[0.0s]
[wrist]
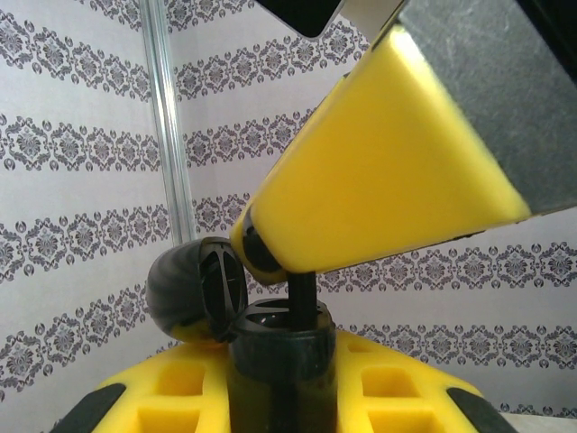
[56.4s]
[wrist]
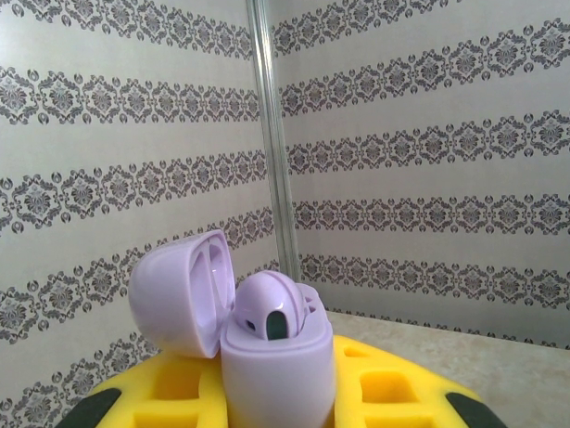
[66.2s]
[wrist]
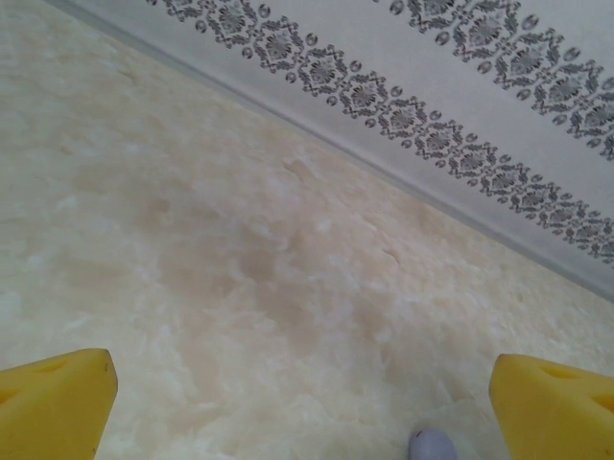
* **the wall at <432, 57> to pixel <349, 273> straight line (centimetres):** 25.8
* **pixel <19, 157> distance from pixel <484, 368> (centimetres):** 53.0
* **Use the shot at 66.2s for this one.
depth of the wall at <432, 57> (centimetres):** 41.8
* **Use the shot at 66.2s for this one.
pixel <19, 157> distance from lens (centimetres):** 32.4
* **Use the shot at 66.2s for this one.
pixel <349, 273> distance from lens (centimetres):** 42.4
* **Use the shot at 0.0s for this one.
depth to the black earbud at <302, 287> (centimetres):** 6.8
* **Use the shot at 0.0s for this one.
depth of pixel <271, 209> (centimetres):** 6.1
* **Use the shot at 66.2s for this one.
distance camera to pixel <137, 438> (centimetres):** 27.0
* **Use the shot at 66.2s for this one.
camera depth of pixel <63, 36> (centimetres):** 40.2
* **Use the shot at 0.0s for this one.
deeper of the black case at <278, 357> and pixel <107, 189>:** pixel <107, 189>
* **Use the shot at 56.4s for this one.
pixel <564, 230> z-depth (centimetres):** 60.2
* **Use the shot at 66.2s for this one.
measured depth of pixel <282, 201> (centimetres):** 43.0
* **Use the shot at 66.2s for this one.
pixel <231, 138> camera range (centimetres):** 44.0
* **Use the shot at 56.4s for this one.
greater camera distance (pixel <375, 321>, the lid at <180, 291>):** pixel <375, 321>
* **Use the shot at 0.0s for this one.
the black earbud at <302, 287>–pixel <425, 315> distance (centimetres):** 61.5
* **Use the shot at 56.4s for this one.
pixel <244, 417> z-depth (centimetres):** 6.0
